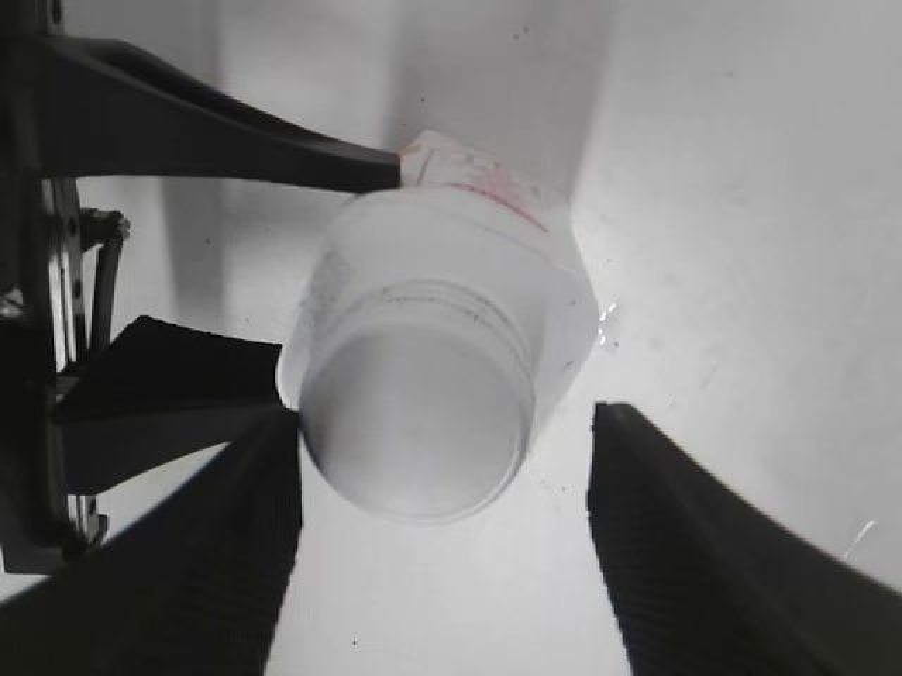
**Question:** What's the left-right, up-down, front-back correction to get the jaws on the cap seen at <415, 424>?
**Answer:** left by 0.5cm, then up by 1.3cm, then back by 1.0cm

